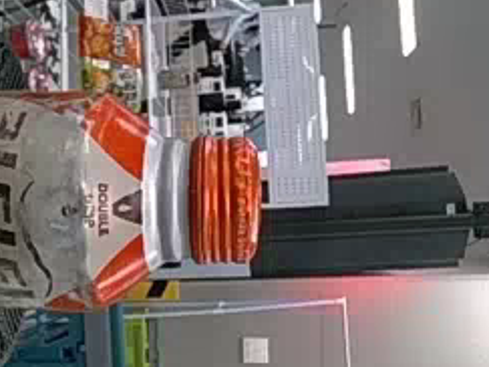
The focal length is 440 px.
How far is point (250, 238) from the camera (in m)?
0.128
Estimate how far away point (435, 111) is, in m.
3.500
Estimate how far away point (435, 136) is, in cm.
350.6
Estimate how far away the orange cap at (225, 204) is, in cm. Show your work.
Actual size ~ 3.6 cm
Endpoints: (225, 140), (225, 261)
Size in pixels = 261 - 140 = 121 px
Depth = focal length * actual size / size in pixels = 440 * 3.6 / 121 = 13.1 cm
